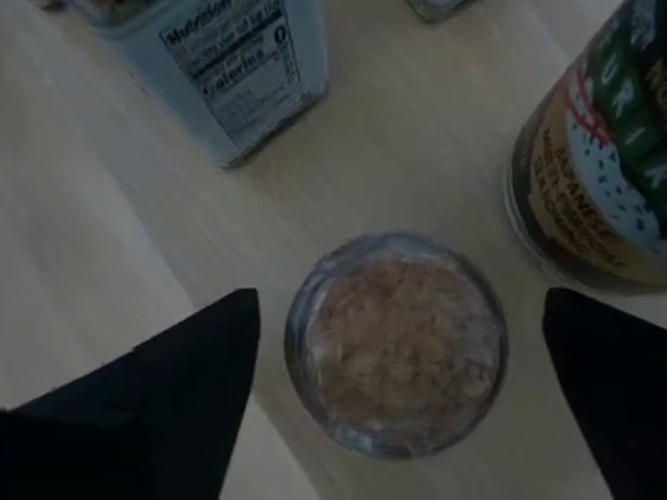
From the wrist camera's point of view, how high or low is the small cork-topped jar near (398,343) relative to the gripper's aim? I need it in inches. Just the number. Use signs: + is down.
0.7
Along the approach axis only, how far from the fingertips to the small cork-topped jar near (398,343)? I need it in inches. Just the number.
0.5
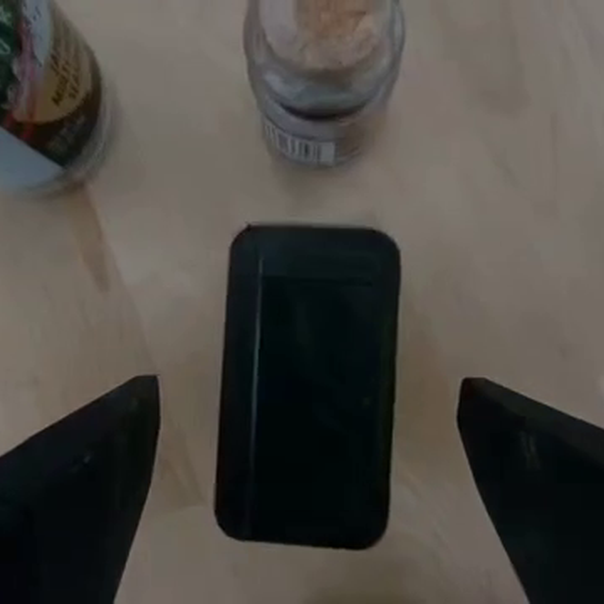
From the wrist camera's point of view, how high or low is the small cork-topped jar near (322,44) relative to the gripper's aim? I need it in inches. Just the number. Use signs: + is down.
-2.7
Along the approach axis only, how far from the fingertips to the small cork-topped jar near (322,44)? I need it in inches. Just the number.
1.6
